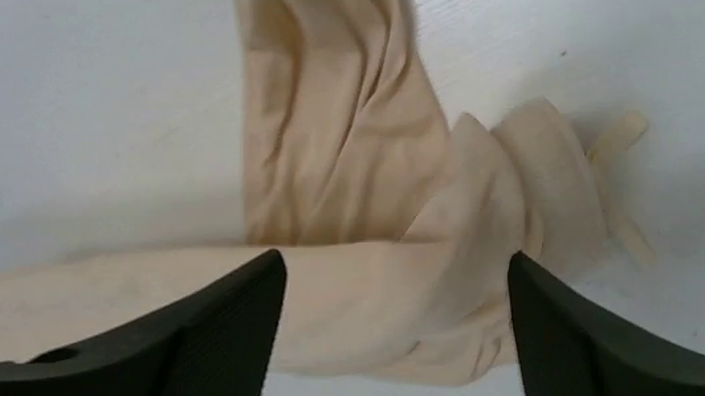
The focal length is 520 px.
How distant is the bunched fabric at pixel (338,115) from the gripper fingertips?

26.9 cm

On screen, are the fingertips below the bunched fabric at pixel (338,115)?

yes

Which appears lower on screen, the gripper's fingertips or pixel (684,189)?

the gripper's fingertips

